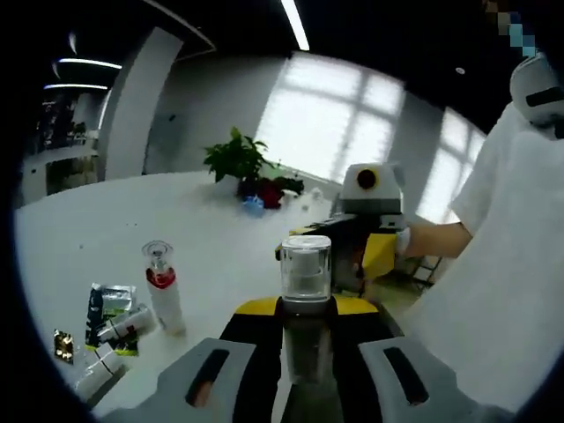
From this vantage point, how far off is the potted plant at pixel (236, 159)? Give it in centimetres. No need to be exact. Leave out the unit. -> 93
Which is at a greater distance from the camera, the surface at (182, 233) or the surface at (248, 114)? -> surface at (248, 114)
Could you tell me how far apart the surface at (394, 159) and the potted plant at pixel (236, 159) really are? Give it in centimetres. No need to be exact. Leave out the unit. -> 185
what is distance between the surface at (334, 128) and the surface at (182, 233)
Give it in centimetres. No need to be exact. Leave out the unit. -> 206
